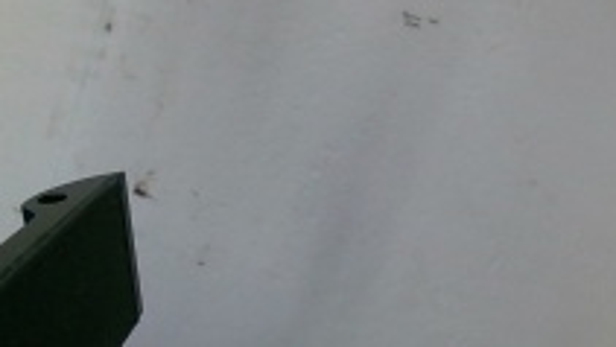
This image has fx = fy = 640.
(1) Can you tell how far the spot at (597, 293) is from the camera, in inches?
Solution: ~10.8 in
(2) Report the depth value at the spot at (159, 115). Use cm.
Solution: ~29.4 cm
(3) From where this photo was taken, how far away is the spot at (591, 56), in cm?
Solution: ~27.4 cm
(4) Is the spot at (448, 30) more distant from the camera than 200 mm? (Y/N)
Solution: Y
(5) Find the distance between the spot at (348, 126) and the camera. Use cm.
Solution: ~28.5 cm
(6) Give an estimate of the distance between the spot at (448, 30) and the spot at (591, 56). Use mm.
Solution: ~65 mm
